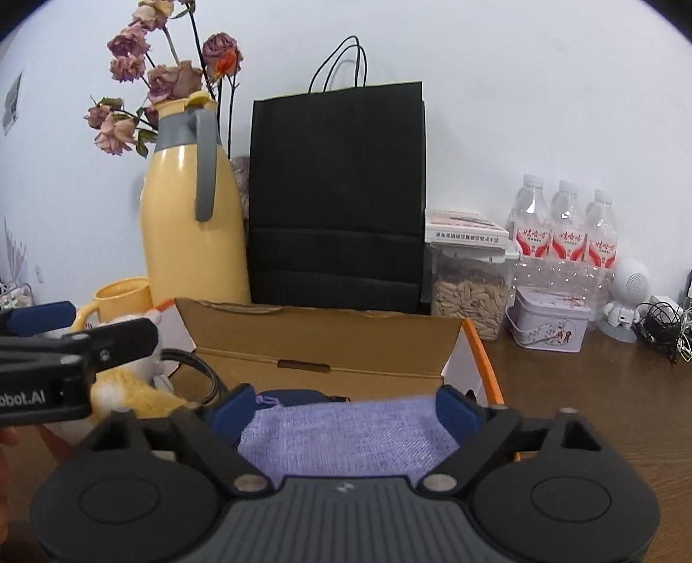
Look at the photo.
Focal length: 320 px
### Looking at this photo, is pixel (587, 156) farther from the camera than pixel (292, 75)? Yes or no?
No

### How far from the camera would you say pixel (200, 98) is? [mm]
276 millimetres

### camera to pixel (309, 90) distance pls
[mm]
448 millimetres

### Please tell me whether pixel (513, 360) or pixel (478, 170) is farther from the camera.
Pixel (478, 170)

